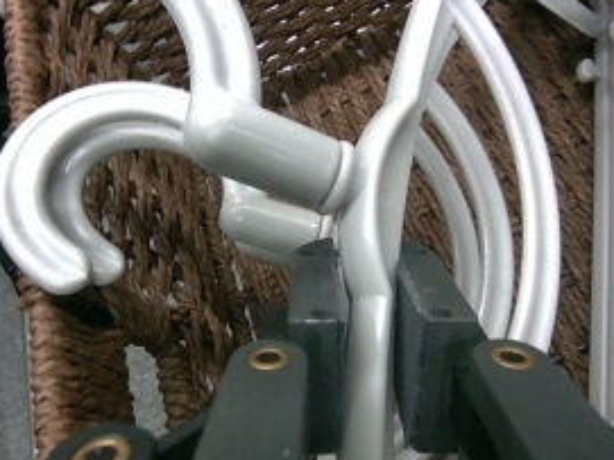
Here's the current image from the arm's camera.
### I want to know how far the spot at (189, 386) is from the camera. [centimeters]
16.0

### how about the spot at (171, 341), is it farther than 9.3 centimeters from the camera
yes

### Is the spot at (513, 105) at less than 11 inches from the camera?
yes

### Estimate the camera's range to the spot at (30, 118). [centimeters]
9.7

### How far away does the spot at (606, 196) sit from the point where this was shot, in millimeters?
189

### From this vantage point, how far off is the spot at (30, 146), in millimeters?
95

